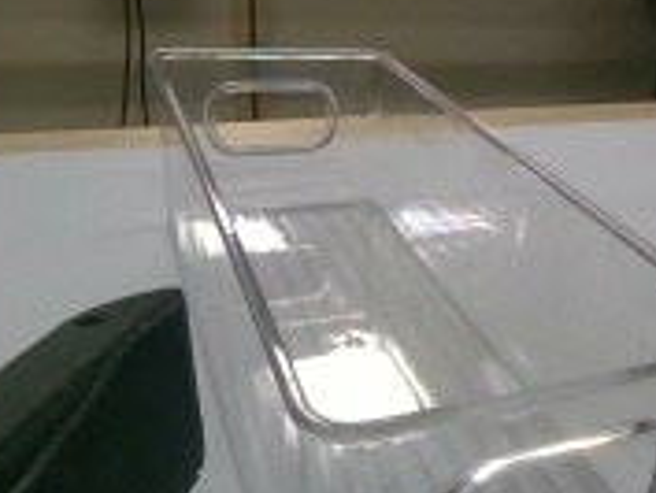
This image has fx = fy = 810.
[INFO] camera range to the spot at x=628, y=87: 75.0 inches
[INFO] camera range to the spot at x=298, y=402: 5.3 inches
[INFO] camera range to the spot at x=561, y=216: 8.7 inches
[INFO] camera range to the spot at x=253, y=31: 61.7 inches
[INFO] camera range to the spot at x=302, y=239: 13.9 inches
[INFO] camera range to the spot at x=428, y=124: 12.1 inches
